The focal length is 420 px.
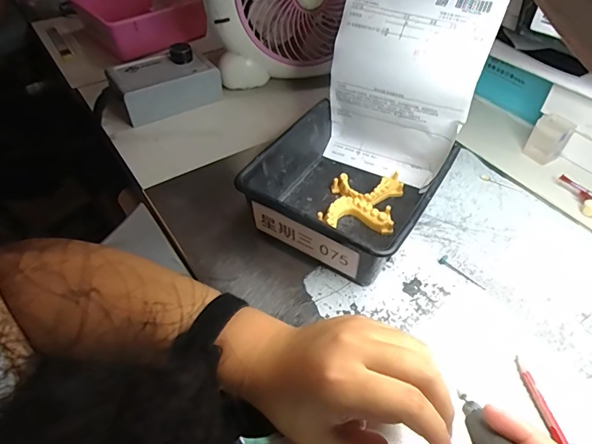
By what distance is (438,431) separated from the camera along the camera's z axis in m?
0.226

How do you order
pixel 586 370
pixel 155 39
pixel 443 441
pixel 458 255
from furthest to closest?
pixel 155 39
pixel 458 255
pixel 586 370
pixel 443 441

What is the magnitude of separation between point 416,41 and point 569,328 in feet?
0.968

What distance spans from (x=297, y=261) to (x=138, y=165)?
11.53 inches

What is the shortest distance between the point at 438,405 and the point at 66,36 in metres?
0.801

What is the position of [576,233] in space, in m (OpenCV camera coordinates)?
(0.297, 0.012, 0.433)

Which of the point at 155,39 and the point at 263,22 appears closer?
the point at 263,22

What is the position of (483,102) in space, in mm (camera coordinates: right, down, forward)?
(273, -174, 598)

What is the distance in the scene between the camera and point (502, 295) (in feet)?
1.240

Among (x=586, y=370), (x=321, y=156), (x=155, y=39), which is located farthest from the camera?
(x=155, y=39)

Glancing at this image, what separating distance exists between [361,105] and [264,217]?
0.173 metres

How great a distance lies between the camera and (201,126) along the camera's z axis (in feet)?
1.967

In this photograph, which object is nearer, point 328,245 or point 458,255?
point 328,245

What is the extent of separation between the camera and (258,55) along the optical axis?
586 mm

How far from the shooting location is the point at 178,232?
1.369 ft

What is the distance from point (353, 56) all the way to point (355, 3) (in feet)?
0.163

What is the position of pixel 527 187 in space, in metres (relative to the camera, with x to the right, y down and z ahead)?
(0.279, -0.041, 0.495)

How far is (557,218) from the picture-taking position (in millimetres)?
449

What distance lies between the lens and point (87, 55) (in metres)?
0.688

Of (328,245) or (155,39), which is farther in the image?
(155,39)

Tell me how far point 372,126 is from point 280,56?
0.205 meters

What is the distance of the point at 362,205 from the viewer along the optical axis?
43.0cm

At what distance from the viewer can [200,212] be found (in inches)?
17.54
